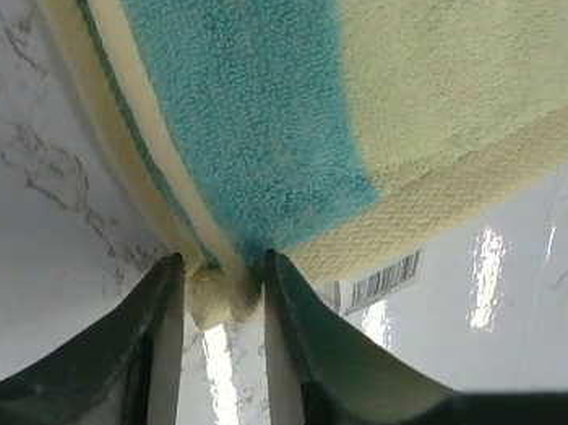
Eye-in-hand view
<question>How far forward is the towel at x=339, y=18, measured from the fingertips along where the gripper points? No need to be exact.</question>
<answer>3 cm</answer>
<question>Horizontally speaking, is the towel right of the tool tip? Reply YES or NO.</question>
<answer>YES</answer>
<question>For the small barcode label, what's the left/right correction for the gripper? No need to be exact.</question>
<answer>right 4 cm</answer>
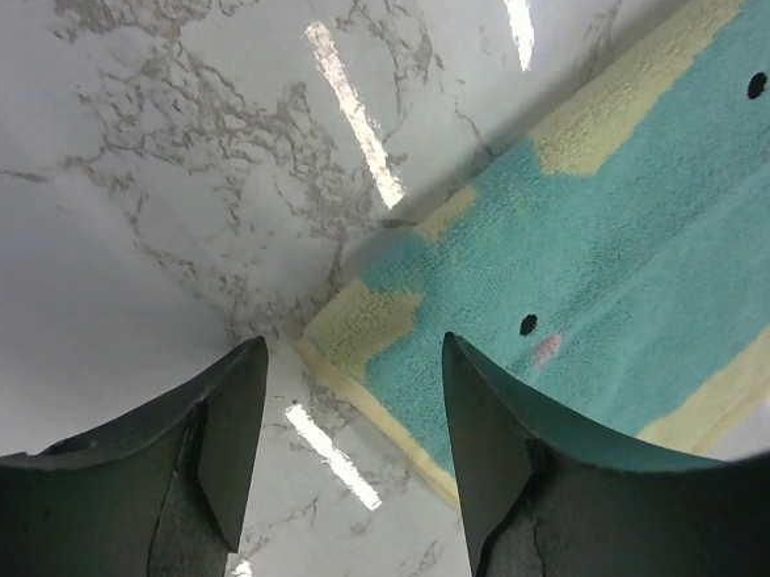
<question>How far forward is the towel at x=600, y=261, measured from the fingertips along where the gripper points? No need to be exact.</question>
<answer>4 cm</answer>
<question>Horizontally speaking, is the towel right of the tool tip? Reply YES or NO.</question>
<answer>YES</answer>
